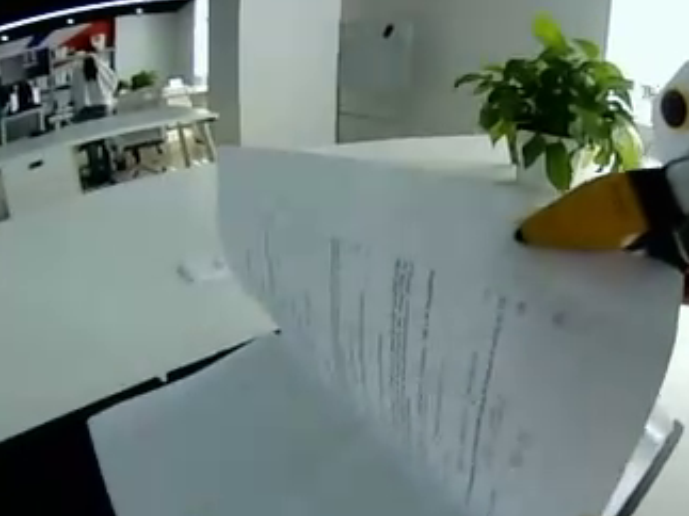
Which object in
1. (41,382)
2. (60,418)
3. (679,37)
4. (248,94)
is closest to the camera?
(60,418)

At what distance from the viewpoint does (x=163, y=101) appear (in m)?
3.79

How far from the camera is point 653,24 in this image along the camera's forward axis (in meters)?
1.79

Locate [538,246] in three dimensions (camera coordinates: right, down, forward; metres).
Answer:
(0.073, -0.006, 0.159)

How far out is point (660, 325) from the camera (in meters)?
0.13

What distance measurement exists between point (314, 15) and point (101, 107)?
241.4cm

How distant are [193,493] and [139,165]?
4307 mm

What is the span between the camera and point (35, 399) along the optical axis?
31.6cm

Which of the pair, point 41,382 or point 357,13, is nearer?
point 41,382

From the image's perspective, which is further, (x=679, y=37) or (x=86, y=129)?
(x=86, y=129)

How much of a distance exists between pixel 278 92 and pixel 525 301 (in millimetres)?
2949

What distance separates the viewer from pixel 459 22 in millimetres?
2783

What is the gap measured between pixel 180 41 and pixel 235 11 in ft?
15.56

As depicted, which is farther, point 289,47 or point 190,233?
point 289,47

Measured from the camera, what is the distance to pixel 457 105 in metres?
2.99

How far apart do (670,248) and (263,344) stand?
312 millimetres

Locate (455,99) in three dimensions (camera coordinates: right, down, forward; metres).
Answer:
(0.750, -1.145, 2.994)

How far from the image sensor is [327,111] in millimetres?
3136

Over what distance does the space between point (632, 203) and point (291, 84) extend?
3.00m

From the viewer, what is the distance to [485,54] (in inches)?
106.57

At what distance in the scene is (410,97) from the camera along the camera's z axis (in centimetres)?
330.9

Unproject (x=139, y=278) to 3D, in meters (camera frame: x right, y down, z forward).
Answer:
(-0.253, 0.017, 0.517)

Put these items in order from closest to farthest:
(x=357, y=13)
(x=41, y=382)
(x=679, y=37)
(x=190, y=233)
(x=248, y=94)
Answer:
(x=41, y=382)
(x=190, y=233)
(x=679, y=37)
(x=248, y=94)
(x=357, y=13)
